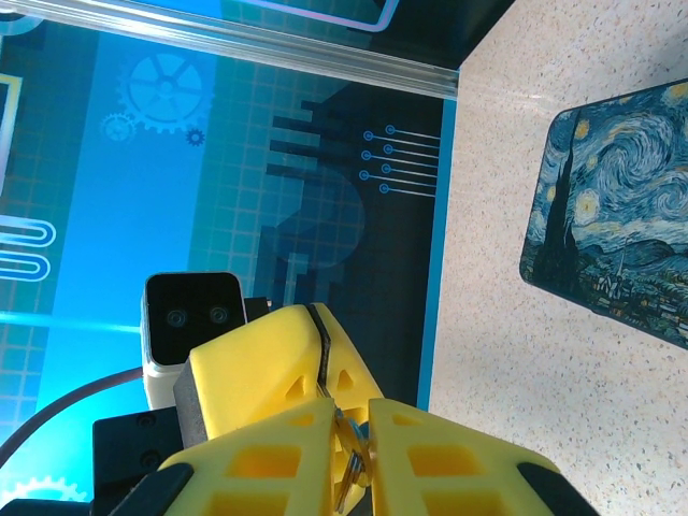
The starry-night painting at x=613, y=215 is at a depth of 24.4 centimetres.
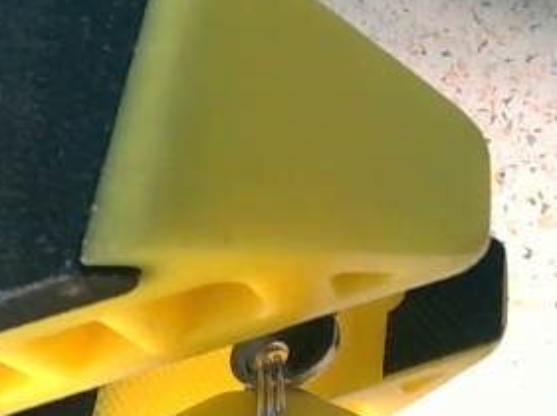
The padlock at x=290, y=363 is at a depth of 9.8 centimetres.
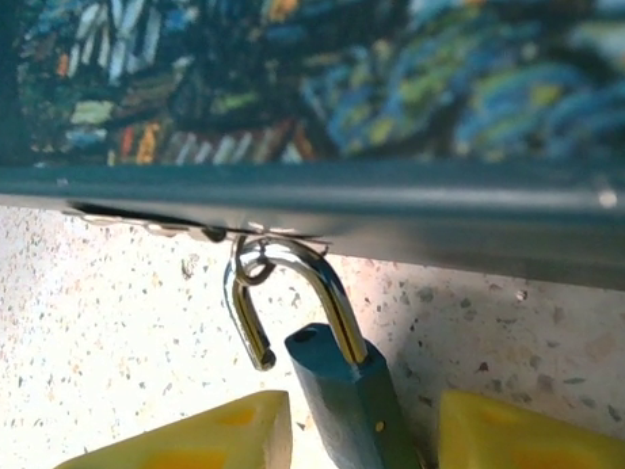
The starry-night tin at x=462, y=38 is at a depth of 2.7 centimetres.
